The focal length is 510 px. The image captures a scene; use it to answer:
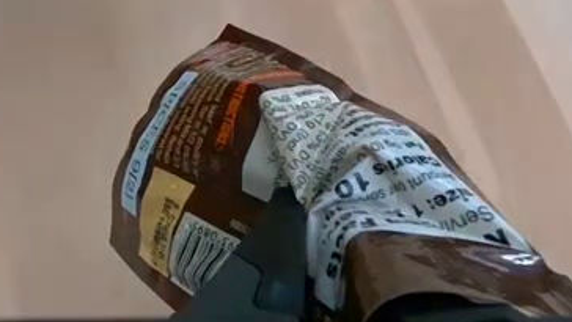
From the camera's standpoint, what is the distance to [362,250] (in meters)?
0.078

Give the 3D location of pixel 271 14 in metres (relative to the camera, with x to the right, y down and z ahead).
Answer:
(-0.008, -0.078, 0.268)

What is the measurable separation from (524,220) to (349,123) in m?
0.186

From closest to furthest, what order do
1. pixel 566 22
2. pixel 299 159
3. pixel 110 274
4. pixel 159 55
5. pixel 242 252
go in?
1. pixel 242 252
2. pixel 299 159
3. pixel 110 274
4. pixel 159 55
5. pixel 566 22

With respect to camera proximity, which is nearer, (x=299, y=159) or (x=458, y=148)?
(x=299, y=159)

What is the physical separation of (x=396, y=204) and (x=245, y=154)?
3.5 centimetres

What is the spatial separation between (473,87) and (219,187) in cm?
19.9

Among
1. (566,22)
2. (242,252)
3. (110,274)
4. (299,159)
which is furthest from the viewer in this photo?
(566,22)

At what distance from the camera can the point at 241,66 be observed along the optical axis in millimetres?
125

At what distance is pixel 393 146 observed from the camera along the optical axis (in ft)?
0.331

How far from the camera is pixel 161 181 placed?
0.401 feet

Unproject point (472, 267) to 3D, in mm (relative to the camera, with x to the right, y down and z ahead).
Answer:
(27, 15, 77)

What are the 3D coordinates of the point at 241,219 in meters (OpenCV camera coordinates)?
(-0.010, 0.012, 0.109)

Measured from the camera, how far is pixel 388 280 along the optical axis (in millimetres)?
69

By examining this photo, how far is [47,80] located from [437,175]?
8.47 inches

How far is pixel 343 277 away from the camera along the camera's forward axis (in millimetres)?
82

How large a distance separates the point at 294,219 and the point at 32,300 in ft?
0.606

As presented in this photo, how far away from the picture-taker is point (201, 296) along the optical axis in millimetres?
64

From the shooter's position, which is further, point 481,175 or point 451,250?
point 481,175

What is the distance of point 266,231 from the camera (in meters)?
0.084

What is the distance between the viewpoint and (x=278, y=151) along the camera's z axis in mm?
105

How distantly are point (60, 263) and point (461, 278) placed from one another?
0.205 m

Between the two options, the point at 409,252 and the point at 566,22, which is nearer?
the point at 409,252
